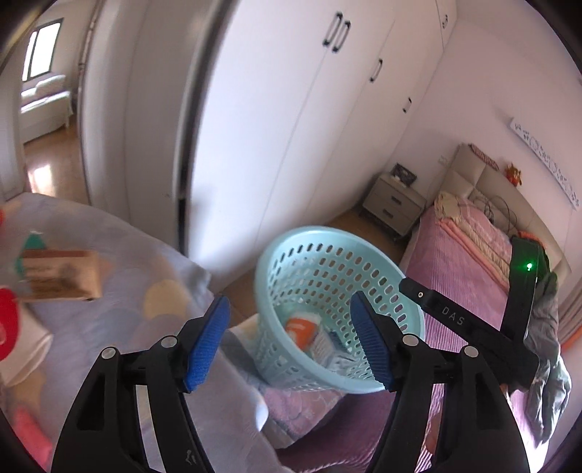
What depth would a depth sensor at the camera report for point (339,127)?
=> I'd say 836 mm.
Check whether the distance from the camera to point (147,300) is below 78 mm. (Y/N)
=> N
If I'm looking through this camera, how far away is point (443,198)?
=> Looks like 1464 mm.
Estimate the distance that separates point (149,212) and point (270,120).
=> They're about 505 mm apart.
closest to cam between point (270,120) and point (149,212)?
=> That's point (270,120).
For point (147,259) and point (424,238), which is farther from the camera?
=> I'd go with point (424,238).
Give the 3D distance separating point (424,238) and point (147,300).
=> It's about 1315 mm.
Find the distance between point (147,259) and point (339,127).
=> Estimated: 881 mm.
